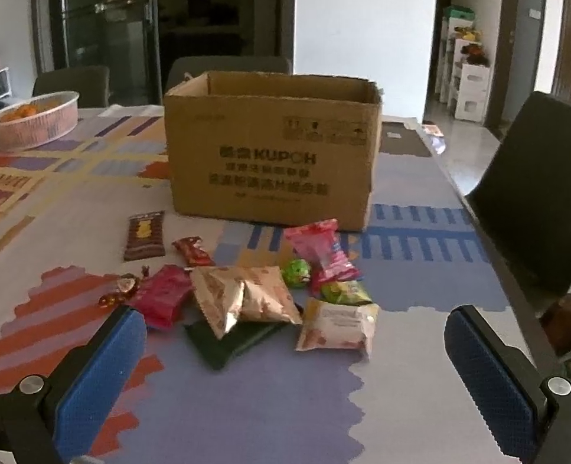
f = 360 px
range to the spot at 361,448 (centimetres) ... 20.9
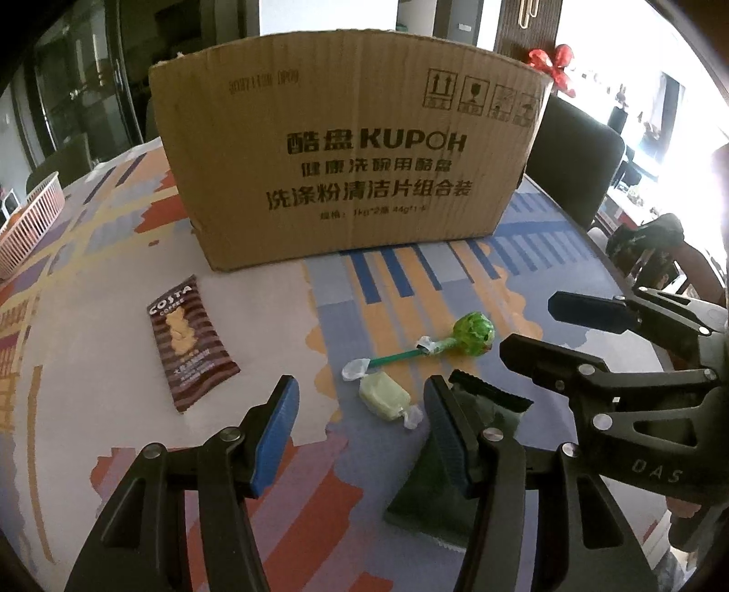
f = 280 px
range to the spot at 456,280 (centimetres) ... 19.6
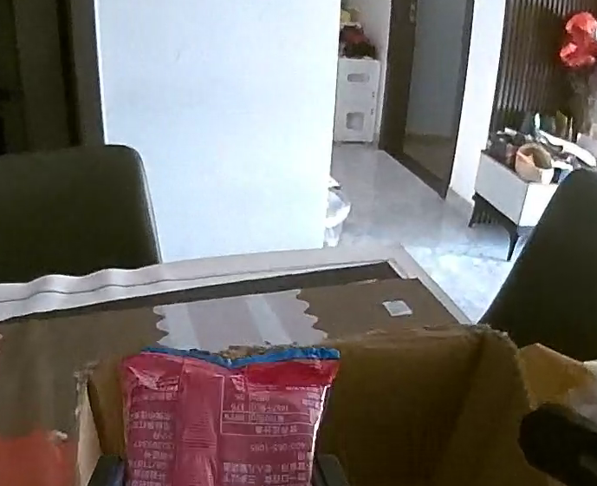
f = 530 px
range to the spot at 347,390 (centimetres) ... 28.4
